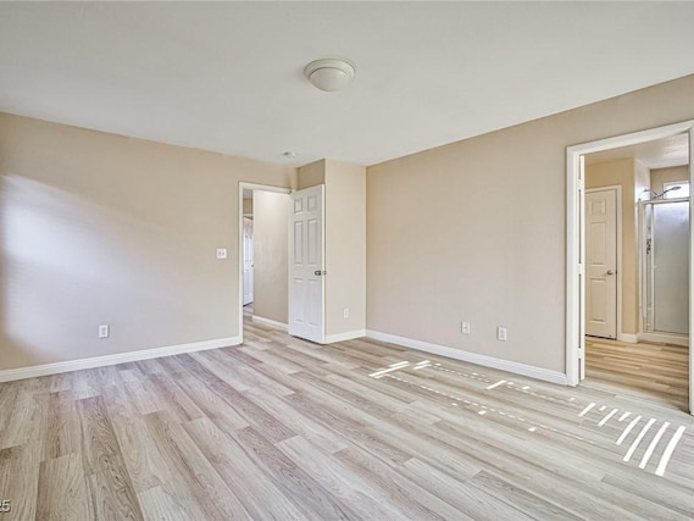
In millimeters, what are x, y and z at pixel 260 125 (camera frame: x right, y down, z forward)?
(-847, -1319, 3463)

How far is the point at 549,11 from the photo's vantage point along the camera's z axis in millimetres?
1934

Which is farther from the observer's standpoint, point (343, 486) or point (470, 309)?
point (470, 309)

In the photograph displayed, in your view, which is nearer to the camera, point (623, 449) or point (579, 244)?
point (623, 449)

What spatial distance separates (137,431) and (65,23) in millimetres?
2462

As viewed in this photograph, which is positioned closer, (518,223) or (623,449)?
(623,449)

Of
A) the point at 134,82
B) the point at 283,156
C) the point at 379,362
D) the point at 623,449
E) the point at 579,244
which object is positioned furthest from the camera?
the point at 283,156

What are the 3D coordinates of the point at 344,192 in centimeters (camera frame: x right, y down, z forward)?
(-4, -94, 493)

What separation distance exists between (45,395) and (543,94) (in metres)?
4.70

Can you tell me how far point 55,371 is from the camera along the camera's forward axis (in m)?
3.37

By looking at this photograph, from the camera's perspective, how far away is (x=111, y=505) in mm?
1596

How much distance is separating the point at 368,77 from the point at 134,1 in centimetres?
148

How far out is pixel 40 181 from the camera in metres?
3.30

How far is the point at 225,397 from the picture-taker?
288 cm

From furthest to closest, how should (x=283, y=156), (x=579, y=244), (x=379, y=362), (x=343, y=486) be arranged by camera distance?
(x=283, y=156)
(x=379, y=362)
(x=579, y=244)
(x=343, y=486)

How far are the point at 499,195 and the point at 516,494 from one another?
275cm

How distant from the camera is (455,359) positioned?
4050mm

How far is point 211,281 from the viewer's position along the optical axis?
4.38m

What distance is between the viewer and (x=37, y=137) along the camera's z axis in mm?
3283

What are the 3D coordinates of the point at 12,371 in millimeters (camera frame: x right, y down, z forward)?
(-3071, 1020, 3166)

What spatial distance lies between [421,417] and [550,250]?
1.97 m

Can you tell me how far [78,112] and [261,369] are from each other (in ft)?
9.58

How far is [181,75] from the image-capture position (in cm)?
249
